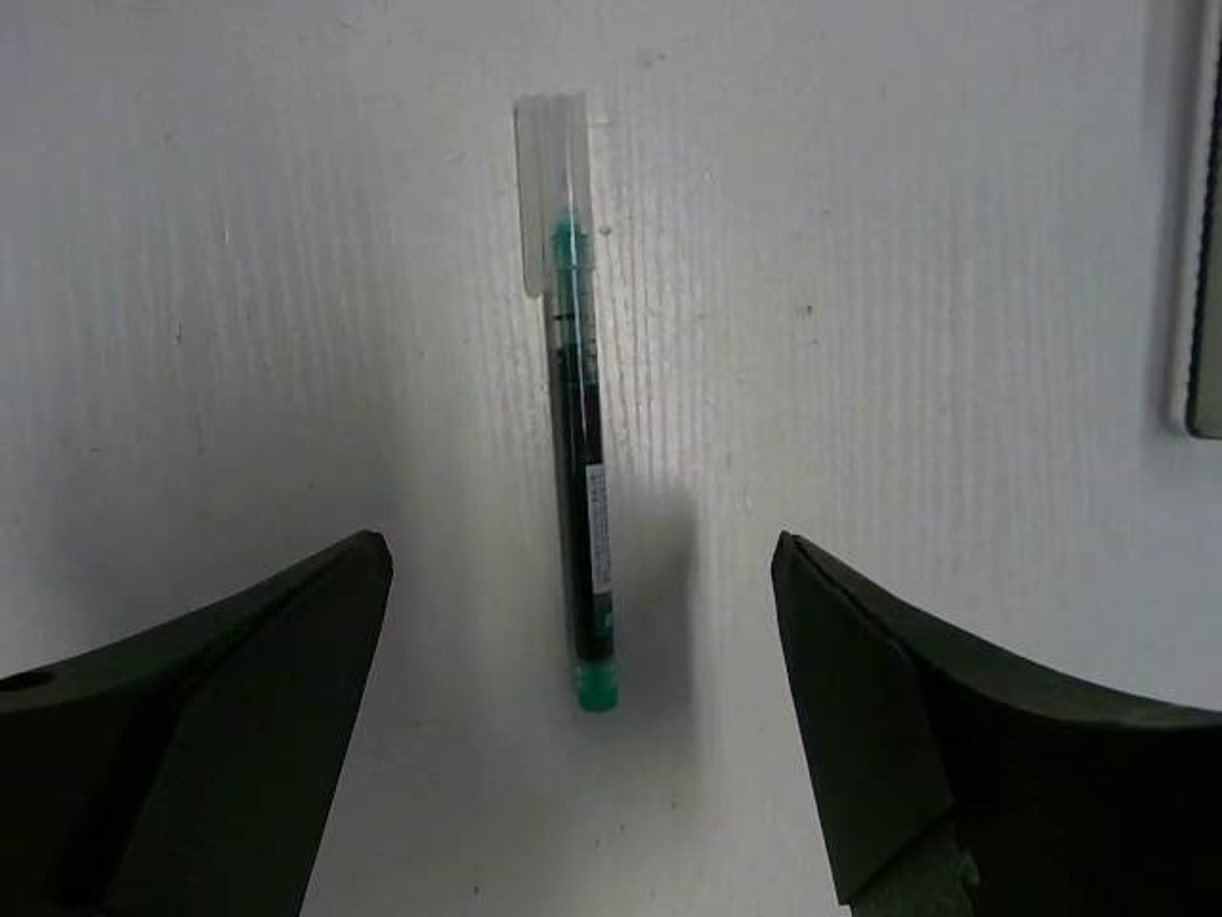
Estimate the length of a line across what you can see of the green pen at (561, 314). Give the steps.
Physical size ≈ 14.2 cm
Opposite edges: (549, 97), (584, 709)
Apparent size = √((584 - 549)² + (709 - 97)²) = 613 px
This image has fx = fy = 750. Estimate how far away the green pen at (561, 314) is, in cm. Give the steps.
Depth = focal length · physical size / apparent size = 750 · 14.2 / 613 = 17.4 cm
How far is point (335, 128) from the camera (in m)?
0.161
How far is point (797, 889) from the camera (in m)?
0.199
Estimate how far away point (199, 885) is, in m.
0.084
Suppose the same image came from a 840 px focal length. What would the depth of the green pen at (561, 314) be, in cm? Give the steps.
Depth = focal length · physical size / apparent size = 840 · 14.2 / 613 = 19.5 cm
